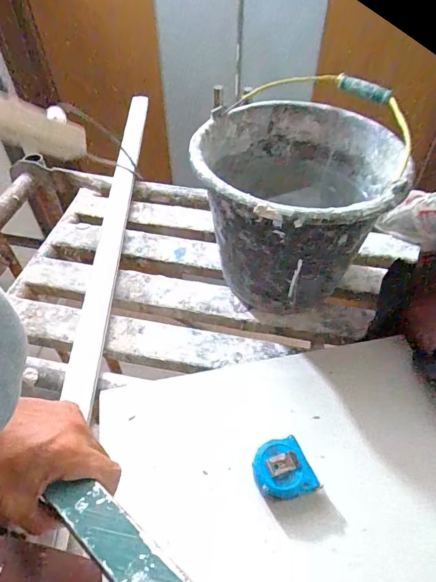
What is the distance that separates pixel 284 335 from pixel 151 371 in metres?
0.208

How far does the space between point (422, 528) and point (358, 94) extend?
54.3 cm

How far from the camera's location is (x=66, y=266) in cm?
69.9

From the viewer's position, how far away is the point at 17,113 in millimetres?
655

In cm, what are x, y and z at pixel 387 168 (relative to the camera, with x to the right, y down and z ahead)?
(22.5, -16.2, 53.1)

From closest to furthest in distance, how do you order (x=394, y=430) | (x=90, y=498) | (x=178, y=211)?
1. (x=90, y=498)
2. (x=394, y=430)
3. (x=178, y=211)

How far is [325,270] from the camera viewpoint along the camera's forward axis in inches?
20.92

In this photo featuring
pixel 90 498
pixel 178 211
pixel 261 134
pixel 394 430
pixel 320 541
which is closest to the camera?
pixel 90 498

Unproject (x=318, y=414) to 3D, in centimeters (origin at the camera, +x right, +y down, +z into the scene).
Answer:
(12.3, 15.0, 49.0)

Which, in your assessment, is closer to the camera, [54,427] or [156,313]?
[54,427]

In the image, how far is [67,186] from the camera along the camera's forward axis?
88.6 centimetres

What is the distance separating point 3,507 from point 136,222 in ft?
1.870

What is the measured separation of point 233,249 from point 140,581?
1.274 feet

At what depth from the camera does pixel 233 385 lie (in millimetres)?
517

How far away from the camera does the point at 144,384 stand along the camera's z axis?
536 millimetres

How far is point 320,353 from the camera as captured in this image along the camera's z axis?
0.534 m

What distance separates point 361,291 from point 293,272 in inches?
7.49

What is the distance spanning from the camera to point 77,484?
1.056ft

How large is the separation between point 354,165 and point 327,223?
219mm

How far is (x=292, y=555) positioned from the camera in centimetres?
40.6

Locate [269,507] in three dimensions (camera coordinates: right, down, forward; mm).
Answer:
(55, 233, 431)

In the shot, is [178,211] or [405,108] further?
[178,211]

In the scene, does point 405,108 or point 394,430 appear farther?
point 405,108
